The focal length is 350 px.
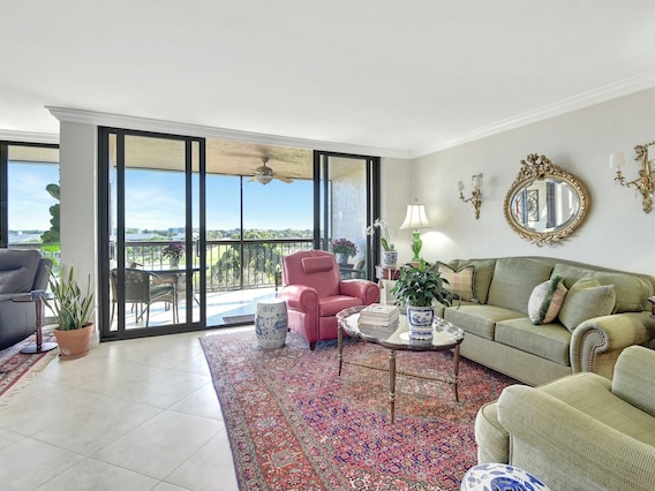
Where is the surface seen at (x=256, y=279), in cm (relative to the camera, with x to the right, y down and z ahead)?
(-145, 70, 731)

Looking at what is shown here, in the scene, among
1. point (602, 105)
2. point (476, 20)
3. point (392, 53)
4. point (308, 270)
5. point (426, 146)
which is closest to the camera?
point (476, 20)

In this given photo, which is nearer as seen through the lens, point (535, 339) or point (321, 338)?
point (535, 339)

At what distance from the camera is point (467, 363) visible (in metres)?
3.21

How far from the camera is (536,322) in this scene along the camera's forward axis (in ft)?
9.08

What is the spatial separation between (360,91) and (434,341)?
220cm

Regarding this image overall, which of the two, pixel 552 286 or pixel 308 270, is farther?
pixel 308 270

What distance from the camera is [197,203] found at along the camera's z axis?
439 centimetres

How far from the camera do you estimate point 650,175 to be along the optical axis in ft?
8.99

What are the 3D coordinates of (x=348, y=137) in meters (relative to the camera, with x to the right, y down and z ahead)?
(0.29, -1.43, 4.70)

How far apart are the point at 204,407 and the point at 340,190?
356 cm

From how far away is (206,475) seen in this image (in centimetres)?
178

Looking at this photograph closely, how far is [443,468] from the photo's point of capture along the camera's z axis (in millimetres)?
1787

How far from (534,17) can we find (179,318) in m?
4.39

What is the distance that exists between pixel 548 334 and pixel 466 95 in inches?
84.6

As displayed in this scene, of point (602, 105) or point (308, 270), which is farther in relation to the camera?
point (308, 270)

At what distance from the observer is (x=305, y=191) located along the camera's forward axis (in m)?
7.09

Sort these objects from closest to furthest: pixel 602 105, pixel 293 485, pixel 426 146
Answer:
pixel 293 485
pixel 602 105
pixel 426 146

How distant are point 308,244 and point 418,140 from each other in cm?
341

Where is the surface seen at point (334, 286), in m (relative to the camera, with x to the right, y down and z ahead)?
(0.10, 0.50, 4.29)

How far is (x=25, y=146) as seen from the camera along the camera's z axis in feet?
15.4

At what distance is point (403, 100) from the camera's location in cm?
334

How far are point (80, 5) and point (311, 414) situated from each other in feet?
9.02
